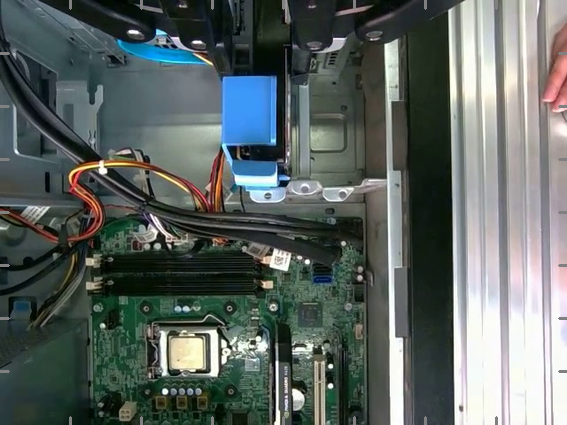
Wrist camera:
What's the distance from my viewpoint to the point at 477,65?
The point at 477,65 sits about 32.5 centimetres away.

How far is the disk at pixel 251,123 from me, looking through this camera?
The camera is 12.6 centimetres from the disk at pixel 251,123.

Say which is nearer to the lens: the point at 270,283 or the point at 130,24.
Closer: the point at 130,24

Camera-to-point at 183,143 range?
Looks like 32.7 centimetres.

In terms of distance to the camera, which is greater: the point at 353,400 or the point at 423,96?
That's the point at 353,400.

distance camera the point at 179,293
30.5 centimetres or so.

